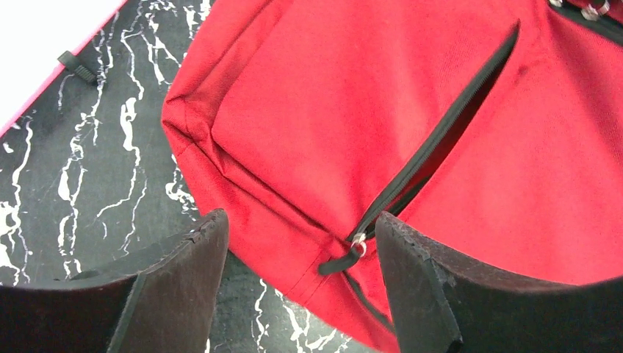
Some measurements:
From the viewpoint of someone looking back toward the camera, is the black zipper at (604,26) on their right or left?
left

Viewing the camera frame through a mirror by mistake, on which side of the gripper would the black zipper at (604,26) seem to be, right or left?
left

